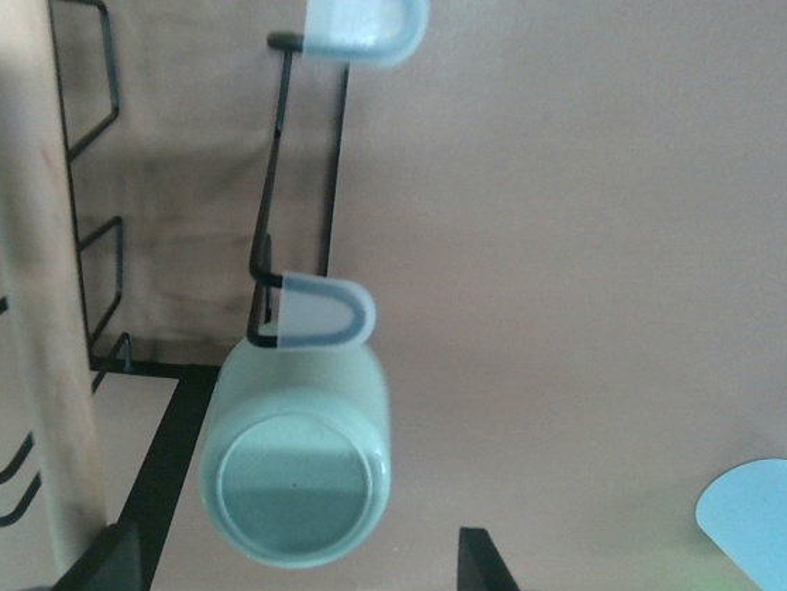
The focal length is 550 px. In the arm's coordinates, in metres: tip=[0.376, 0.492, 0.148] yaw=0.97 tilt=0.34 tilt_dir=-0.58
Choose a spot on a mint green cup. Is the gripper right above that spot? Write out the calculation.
Mint green cup: pixel (296, 459)
Spot straight below the gripper: (305, 499)
Gap right in the picture ≈ -0.002 m
Gap up in the picture ≈ 0.014 m
Picture right, in the arm's axes = (cos(yaw), sin(yaw)) = (cos(0.97), sin(0.97)) = (0.565, 0.825)
Picture up, in the arm's axes = (-sin(yaw), cos(yaw)) = (-0.825, 0.565)
Move = gap right × picture right + gap up × picture up = -0.002 × (0.565, 0.825) + 0.014 × (-0.825, 0.565) = (-0.013, 0.006) m
New position = tip + move = (0.376, 0.492) + (-0.013, 0.006) = (0.363, 0.498) m
Distance to move = √((-0.013)² + 0.006²) = 0.014 m
Lined up (within 0.02 m)? 0.014 < 0.02, so yes
